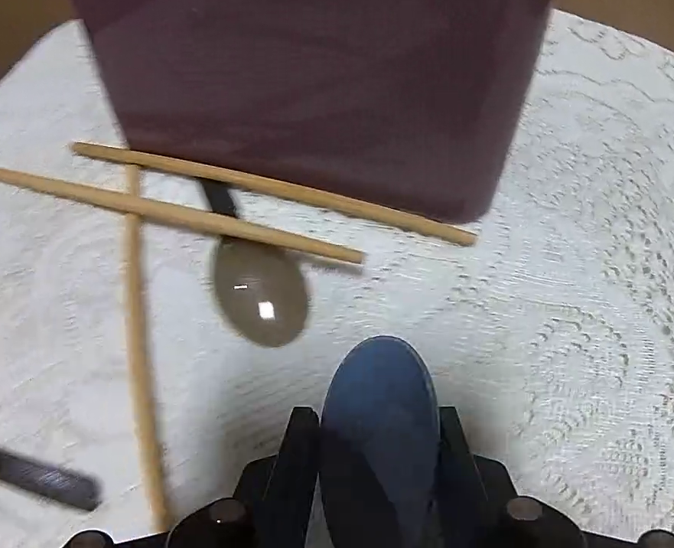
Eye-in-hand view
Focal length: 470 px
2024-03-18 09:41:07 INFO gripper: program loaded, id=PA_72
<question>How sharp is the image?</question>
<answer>Somewhat blurry</answer>
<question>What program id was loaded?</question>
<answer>The loaded program id was PA_72.</answer>
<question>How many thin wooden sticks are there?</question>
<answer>Three sticks</answer>
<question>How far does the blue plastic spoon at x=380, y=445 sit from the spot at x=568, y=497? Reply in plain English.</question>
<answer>The real-world distance between the spot at x=568, y=497 and the blue plastic spoon at x=380, y=445 is approximately 65 mm.</answer>
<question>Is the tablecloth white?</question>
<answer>Yes</answer>
